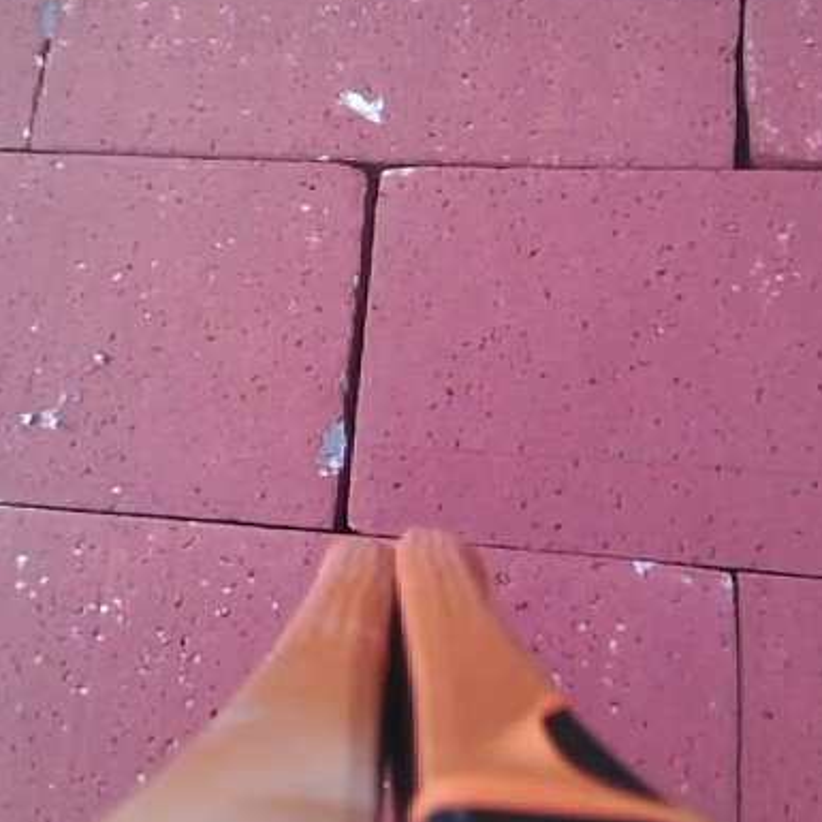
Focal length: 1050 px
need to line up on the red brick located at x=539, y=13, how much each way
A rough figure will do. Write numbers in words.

five centimetres to the right and five centimetres up

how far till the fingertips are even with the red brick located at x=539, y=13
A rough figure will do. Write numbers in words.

twenty-six centimetres

